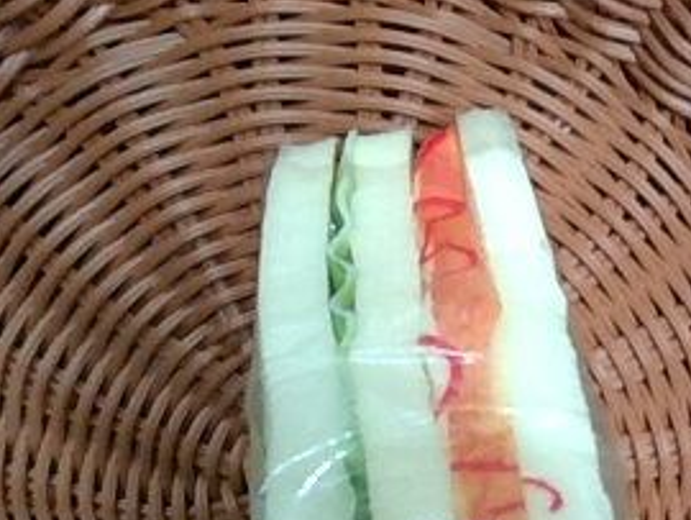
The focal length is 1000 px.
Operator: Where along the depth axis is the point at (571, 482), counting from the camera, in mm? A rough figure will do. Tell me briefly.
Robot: Roughly 133 mm.
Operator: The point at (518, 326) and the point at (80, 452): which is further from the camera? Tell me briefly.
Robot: The point at (80, 452) is the farther one.
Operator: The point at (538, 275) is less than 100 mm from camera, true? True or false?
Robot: false
